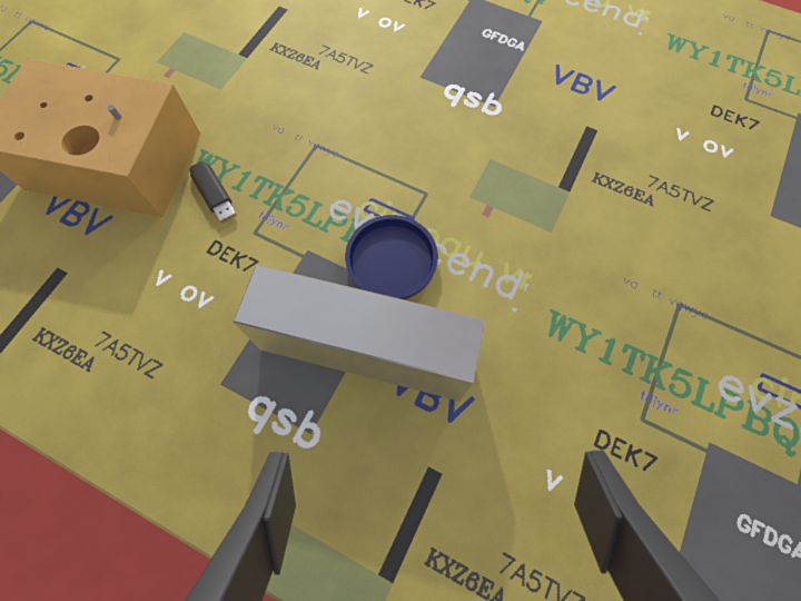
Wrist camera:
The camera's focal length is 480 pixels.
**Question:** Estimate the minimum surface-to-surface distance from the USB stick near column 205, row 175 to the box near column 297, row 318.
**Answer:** Roughly 0.073 metres

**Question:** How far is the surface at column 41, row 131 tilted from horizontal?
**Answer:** Roughly 0°

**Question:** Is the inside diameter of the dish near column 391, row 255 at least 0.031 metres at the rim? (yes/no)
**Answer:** Yes

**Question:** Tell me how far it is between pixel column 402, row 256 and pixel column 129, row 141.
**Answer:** Roughly 0.191 metres

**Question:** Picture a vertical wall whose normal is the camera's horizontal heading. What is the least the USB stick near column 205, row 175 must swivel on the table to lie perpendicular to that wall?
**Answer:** Roughly 34°

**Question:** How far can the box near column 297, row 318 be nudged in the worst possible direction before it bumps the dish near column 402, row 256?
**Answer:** Roughly 0.015 metres

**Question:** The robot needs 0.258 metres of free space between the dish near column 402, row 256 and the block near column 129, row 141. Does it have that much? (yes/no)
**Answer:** No

